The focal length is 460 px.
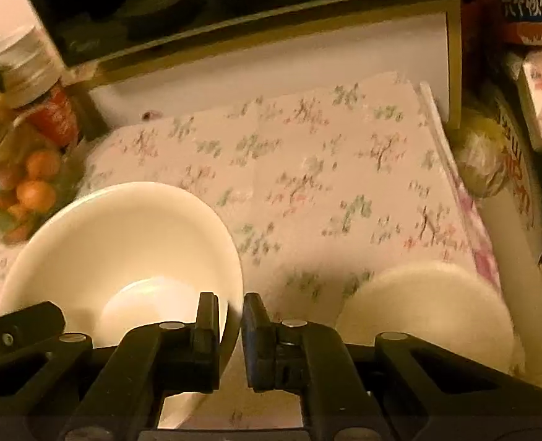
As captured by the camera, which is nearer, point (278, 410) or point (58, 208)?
point (278, 410)

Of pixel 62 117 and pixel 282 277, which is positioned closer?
pixel 282 277

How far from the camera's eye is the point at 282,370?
9.5 cm

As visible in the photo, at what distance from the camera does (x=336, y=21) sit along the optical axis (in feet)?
1.575

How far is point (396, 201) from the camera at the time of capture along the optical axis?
389mm

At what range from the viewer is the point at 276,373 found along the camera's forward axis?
95 millimetres

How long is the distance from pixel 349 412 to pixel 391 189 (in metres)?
0.355

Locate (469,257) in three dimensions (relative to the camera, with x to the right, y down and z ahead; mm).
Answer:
(154, 30, 332)

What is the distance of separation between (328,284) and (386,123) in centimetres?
19.5

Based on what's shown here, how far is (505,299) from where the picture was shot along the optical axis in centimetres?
61.9

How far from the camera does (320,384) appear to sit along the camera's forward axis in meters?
0.072

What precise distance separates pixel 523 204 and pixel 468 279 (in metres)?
0.472

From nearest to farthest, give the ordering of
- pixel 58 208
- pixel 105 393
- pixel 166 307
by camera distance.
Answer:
pixel 105 393 → pixel 166 307 → pixel 58 208

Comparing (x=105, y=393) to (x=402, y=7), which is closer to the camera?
(x=105, y=393)

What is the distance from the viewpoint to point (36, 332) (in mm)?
147

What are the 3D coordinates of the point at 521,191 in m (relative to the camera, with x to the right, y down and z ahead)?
(0.404, -0.040, 0.659)

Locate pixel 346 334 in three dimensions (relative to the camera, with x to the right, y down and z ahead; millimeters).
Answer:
(49, 73, 286)

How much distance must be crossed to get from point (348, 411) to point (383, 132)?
1.364ft

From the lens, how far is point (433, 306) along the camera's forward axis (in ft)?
0.989

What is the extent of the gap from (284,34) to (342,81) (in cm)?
9.0

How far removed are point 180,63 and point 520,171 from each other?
1.727 feet

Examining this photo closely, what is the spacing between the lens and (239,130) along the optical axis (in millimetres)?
506

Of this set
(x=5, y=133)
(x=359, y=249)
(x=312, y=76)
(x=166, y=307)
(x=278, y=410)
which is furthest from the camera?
(x=312, y=76)
